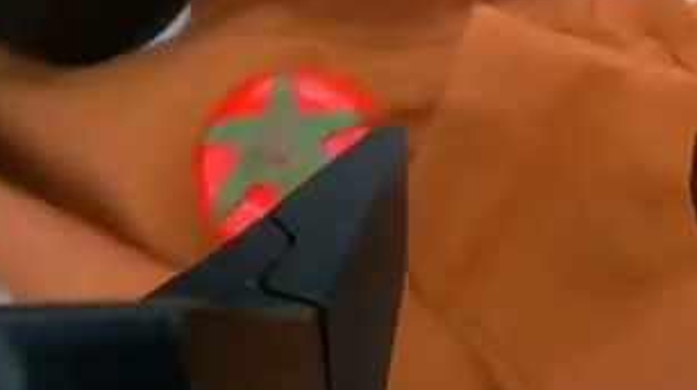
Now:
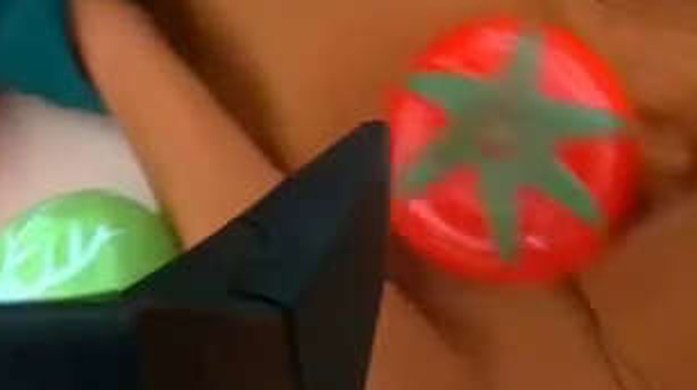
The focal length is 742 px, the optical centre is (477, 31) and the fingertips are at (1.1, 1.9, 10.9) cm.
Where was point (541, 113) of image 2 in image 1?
[304, 124]
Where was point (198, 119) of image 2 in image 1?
[57, 233]
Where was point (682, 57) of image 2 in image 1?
[423, 66]
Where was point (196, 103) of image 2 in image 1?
[52, 224]
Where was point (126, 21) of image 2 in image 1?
out of view
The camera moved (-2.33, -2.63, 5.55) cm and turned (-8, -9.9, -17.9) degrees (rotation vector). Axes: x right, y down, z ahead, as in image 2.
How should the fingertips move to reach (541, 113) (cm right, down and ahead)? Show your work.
Same point in image 1: (304, 124)
Lens distortion: small
With the camera's turn undone = (304, 124) rotated by (8, 9.9, 17.9) degrees = (430, -16)
Parallax in y = -16 - 113 = -129 px
Pixels from centre = -16 - 31 = -47 px
Depth = (focal length * move down - pixels from centre * move ahead) / parallax = (742 * (-2.63) - (-47) * 5.55) / (-129) = (-1951.46 - (-260.85)) / (-129) = -1690.61 / (-129) = 13.1 cm
Right of the camera = (x - centre x) * depth / focal length = (541 - 477) * 13.1 / 742 = 1.1 cm
Down from the camera = (y - centre y) * depth / focal length = (113 - 31) * 13.1 / 742 = 1.4 cm
Offset = (right, down, depth) - fingertips = (1.1, 1.4, 13.1) - (1.1, 1.9, 10.9) = (0.0, -0.5, 2.2) cm
Between the fingers? no
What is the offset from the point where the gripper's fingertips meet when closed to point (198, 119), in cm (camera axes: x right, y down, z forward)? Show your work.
Same point in image 1: (57, 233)
Lens distortion: small
With the camera's turn undone = (57, 233) rotated by (8, 9.9, 17.9) degrees = (195, 9)
Parallax in y = 9 - 119 = -110 px
Pixels from centre = 9 - 31 = -22 px
Depth = (focal length * move down - pixels from centre * move ahead) / parallax = (742 * (-2.63) - (-22) * 5.55) / (-110) = (-1951.46 - (-122.1)) / (-110) = -1829.36 / (-110) = 16.6 cm
Right of the camera = (x - centre x) * depth / focal length = (198 - 477) * 16.6 / 742 = -6.2 cm
Down from the camera = (y - centre y) * depth / focal length = (119 - 31) * 16.6 / 742 = 2.0 cm
Offset = (right, down, depth) - fingertips = (-6.2, 2.0, 16.6) - (1.1, 1.9, 10.9) = (-7.3, 0.1, 5.7) cm
Between the fingers? no
